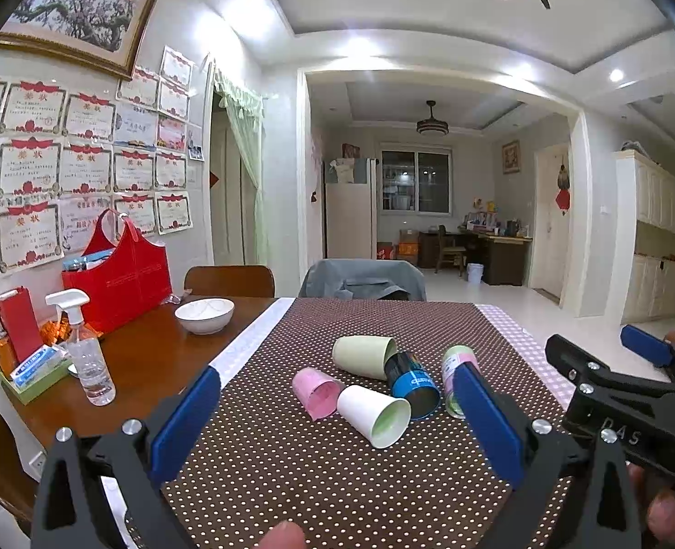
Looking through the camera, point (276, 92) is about 2.3 m away.
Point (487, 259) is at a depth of 3.7 m.
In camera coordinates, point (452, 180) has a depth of 4.7 m.
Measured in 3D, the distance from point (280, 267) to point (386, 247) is 2.8 m.
